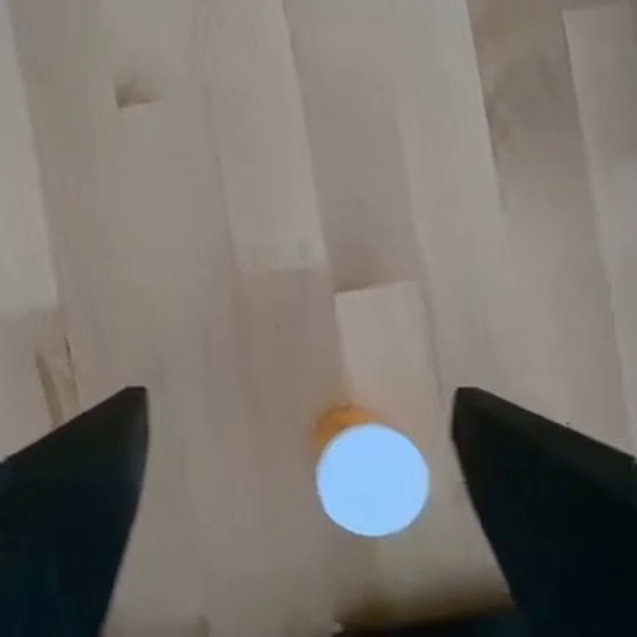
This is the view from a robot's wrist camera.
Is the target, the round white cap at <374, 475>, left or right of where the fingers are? Should be right.
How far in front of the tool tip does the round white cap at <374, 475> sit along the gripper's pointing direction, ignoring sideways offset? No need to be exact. 4 inches ahead.
